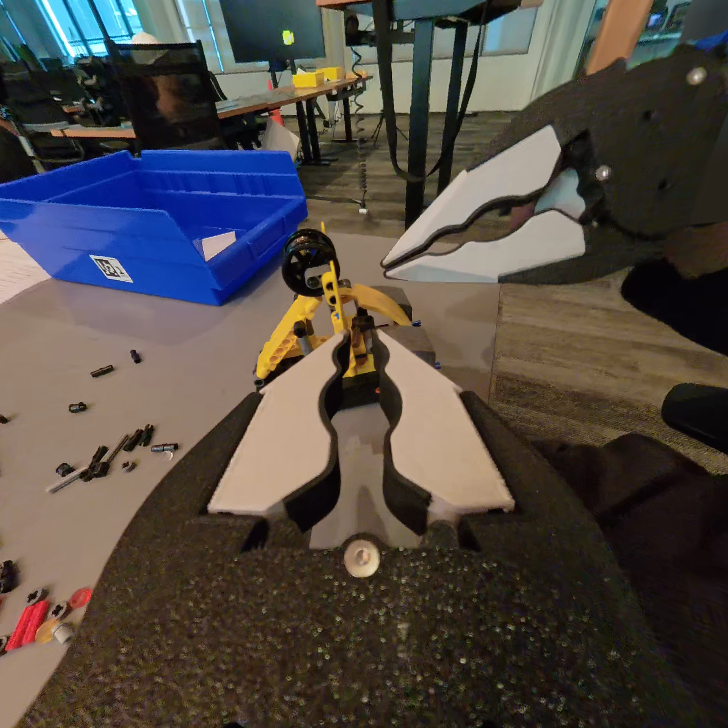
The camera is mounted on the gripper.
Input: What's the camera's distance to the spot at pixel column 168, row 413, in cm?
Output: approx. 23.3 cm
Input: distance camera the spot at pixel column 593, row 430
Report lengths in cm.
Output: approx. 101.3 cm
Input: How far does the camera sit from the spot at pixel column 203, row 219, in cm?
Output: approx. 48.3 cm
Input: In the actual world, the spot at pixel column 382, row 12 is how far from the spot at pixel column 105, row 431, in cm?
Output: approx. 148.4 cm
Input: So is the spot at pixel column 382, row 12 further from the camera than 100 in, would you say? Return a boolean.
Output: false
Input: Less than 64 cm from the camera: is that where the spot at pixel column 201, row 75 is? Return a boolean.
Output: false
